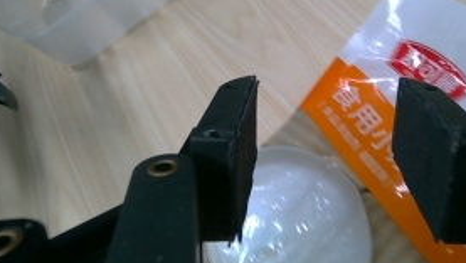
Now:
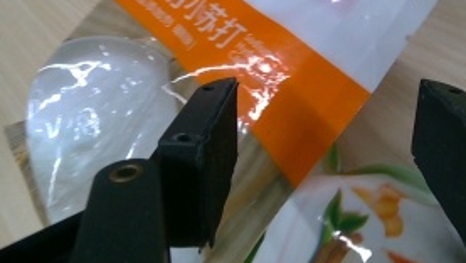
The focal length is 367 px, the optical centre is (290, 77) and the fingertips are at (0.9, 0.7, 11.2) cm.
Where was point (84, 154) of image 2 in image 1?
[269, 259]
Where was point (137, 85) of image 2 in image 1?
[322, 203]
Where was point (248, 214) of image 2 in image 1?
out of view
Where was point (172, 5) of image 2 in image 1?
[360, 131]
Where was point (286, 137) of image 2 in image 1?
out of view
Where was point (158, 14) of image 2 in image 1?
[347, 137]
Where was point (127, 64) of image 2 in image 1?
[313, 180]
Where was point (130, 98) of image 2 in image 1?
[313, 213]
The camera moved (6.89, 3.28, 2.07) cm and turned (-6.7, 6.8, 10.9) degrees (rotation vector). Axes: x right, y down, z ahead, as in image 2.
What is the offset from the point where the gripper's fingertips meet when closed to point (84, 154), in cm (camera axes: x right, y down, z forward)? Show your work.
In image 1: (269, 259)
Lens distortion: small
Corrected for the turn = (269, 259) rotated by (6.7, -6.8, -10.9) degrees = (257, 214)
Shift in x = 257 - 84 = 173 px
Pixels from centre = 257 - 290 = -33 px
Depth = (focal length · move right - pixels from centre · move ahead) / shift = (367 · 6.89 - (-33) · 2.07) / 173 = (2528.63 - (-68.31)) / 173 = 2596.94 / 173 = 15.0 cm
Right of the camera = (x - centre x) · depth / focal length = (84 - 290) · 15.0 / 367 = -8.4 cm
Down from the camera = (y - centre y) · depth / focal length = (154 - 77) · 15.0 / 367 = 3.1 cm
Offset = (right, down, depth) - fingertips = (-8.4, 3.1, 15.0) - (0.9, 0.7, 11.2) = (-9.3, 2.4, 3.8) cm
If I closed now, would that point be between the fingertips? no
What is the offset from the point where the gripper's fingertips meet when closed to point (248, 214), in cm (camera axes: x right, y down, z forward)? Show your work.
In image 1: out of view, so can't triangulate
Depth ≈ 12.0 cm
Right of the camera = (x - centre x) · depth / focal length = (248 - 290) · 12.0 / 367 = -1.4 cm
Down from the camera = (y - centre y) · depth / focal length = (214 - 77) · 12.0 / 367 = 4.5 cm
Offset = (right, down, depth) - fingertips = (-1.4, 4.5, 12.0) - (0.9, 0.7, 11.2) = (-2.3, 3.8, 0.8) cm
If I closed now, would that point be between the fingertips? no
